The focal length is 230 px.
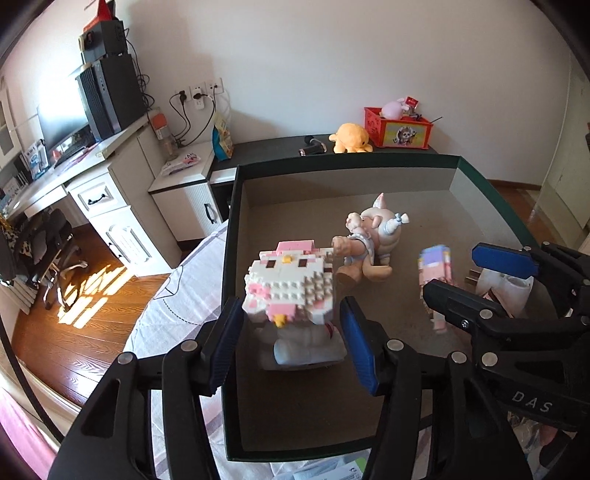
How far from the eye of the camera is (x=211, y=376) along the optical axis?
64mm

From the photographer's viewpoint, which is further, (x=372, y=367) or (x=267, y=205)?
(x=267, y=205)

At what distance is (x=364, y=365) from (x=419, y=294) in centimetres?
12.2

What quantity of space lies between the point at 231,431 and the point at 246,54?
1222 millimetres

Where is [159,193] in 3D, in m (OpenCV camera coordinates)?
(-0.580, -0.220, 0.878)

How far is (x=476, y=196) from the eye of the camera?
0.202 metres

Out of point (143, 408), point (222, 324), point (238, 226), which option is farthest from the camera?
point (238, 226)

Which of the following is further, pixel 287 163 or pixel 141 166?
pixel 141 166

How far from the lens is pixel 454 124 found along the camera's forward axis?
107.0cm

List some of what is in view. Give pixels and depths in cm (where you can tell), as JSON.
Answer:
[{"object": "large dark-green box", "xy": [347, 161], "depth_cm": 22.2}, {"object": "white desk", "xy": [92, 177]}, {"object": "red bin", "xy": [398, 127], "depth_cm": 92.4}, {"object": "pale doll", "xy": [369, 240], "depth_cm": 15.8}, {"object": "yellow plush", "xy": [350, 139], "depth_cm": 89.2}, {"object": "chair", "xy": [52, 251]}]

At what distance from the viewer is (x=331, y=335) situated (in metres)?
0.111

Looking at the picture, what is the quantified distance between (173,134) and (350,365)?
4.219ft

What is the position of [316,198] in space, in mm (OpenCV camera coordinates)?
(30, -49, 250)

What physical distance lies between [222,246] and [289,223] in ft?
0.232

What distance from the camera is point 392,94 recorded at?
97.1 cm

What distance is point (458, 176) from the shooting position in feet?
0.756

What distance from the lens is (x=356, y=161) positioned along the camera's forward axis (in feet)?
0.731

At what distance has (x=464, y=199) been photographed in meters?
0.227
